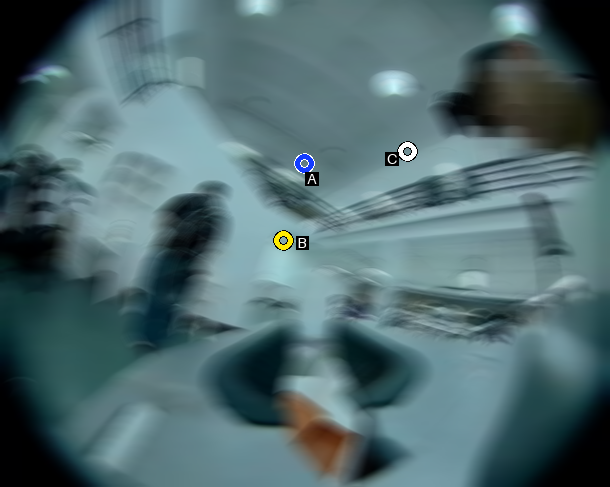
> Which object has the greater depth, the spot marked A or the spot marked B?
spot marked A
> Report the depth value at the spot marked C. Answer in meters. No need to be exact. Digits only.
3.0
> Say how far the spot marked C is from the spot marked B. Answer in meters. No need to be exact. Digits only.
4.6
